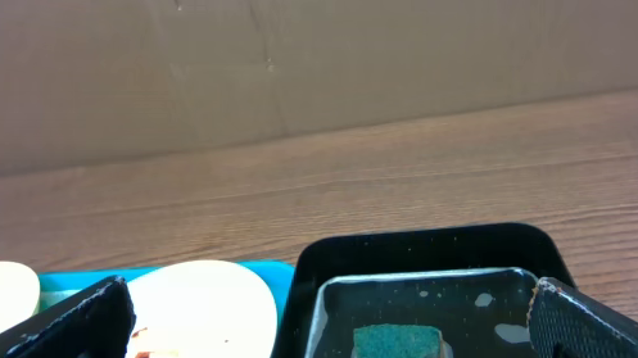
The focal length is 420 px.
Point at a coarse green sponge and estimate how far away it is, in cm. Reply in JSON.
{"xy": [397, 348], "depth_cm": 24.9}
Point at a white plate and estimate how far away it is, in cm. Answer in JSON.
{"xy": [202, 300], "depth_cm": 35.2}
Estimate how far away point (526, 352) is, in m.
0.261
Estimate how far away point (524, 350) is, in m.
0.262
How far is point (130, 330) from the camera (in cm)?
9.6
